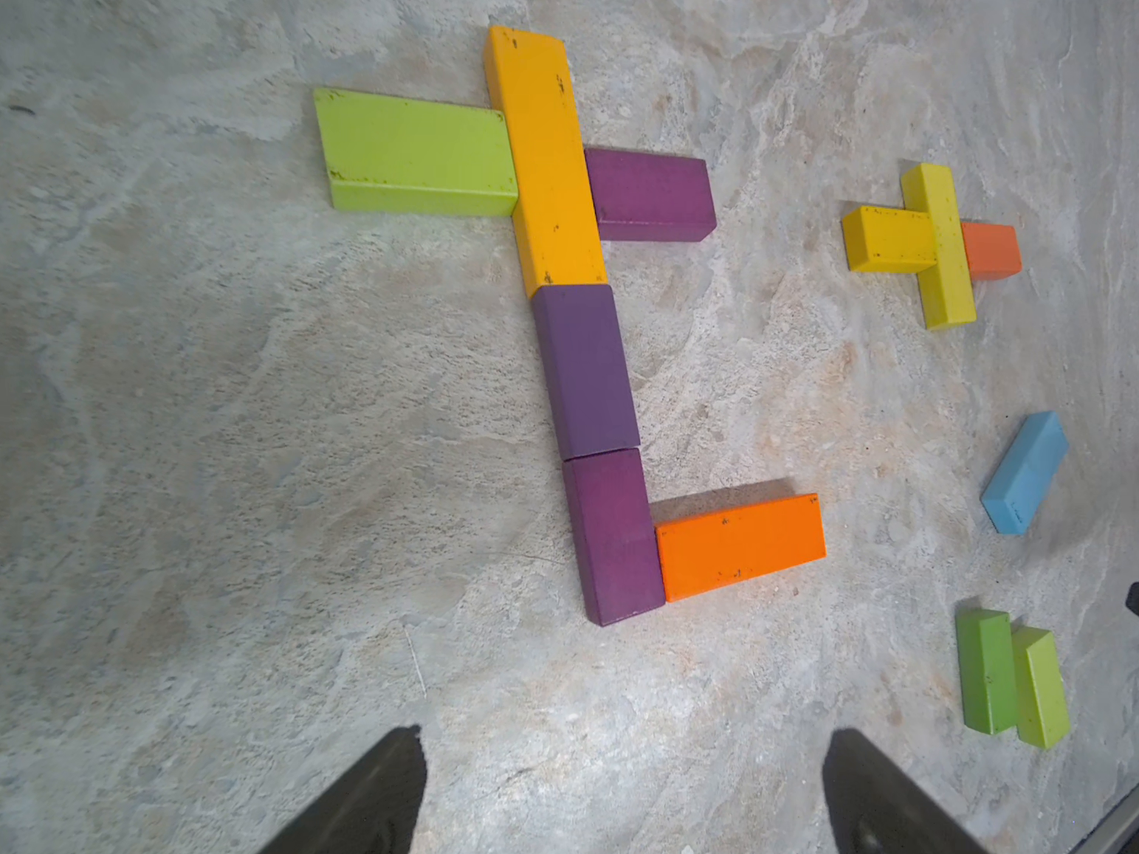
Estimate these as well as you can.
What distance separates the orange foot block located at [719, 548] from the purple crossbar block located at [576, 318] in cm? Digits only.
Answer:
10.1
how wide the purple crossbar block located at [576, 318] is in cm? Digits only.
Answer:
3.0
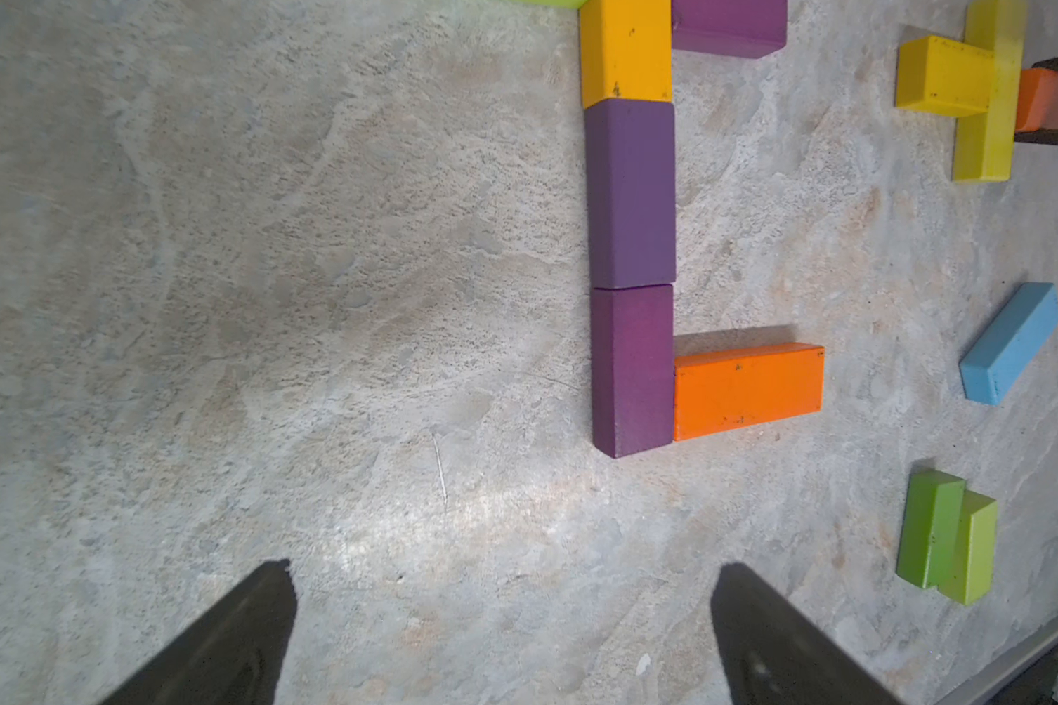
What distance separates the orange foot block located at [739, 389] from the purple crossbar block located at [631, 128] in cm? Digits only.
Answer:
10.7
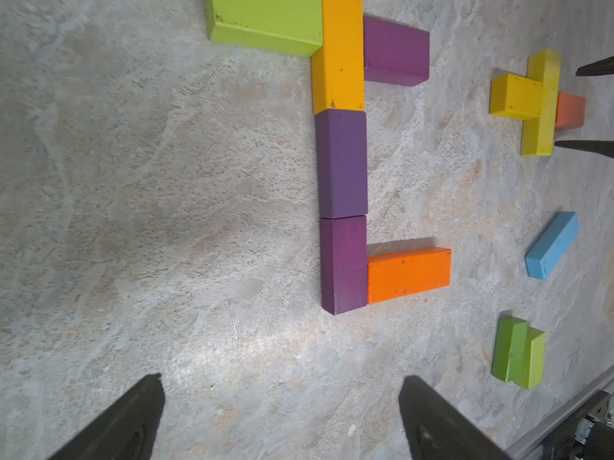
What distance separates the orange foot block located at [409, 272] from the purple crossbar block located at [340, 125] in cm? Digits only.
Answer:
11.1
